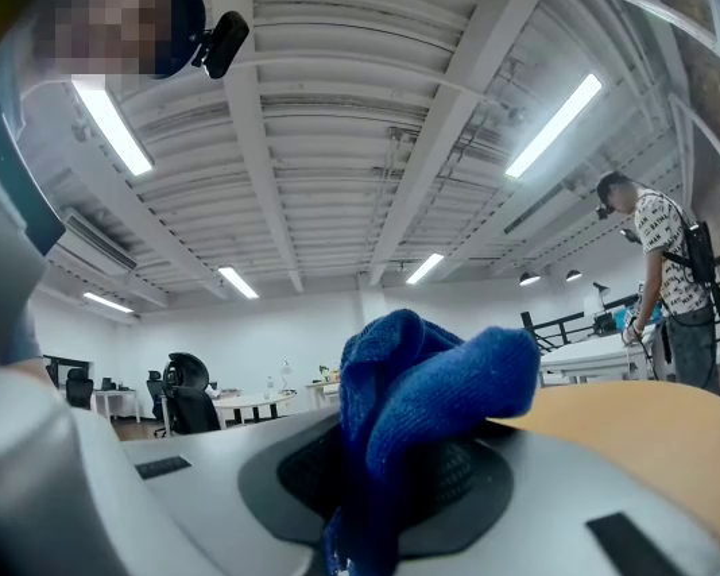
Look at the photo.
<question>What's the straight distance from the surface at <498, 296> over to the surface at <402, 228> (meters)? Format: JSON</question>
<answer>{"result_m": 3.21}</answer>
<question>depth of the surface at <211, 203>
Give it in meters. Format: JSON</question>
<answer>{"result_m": 2.05}</answer>
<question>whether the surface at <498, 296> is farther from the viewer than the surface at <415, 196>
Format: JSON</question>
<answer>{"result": true}</answer>
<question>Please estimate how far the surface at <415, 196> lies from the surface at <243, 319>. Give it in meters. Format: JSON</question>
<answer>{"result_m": 3.55}</answer>
